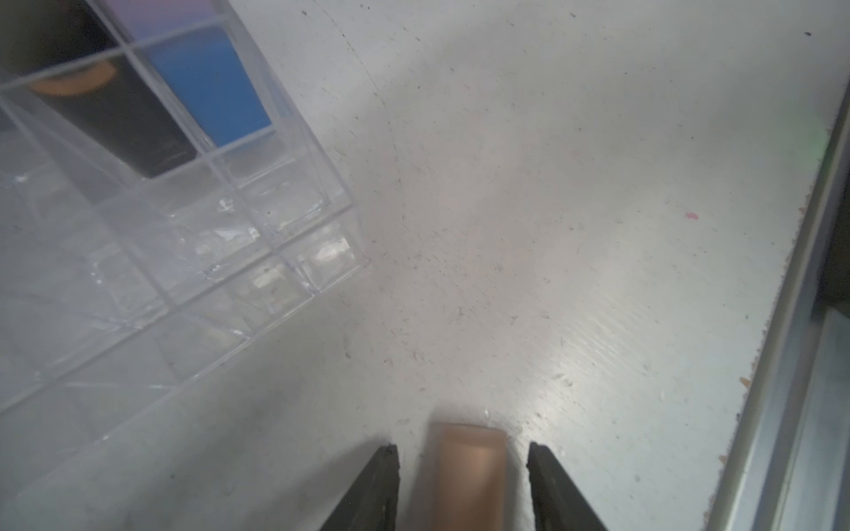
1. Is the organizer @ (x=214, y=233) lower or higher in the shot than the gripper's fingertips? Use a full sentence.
The organizer @ (x=214, y=233) is higher in the shot.
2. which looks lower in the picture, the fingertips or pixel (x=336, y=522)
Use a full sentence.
Pixel (x=336, y=522) is lower in the picture.
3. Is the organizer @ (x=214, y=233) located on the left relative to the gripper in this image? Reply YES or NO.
YES
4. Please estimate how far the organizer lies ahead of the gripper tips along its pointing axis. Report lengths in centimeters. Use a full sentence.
Moving straight along its axis, the tool tip reaches the level of the organizer after 4.4 centimeters.
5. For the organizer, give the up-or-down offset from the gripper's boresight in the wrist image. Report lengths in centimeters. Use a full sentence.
In the tool frame, the up-or-down offset from the tool line to the organizer is 5.4 centimeters up.
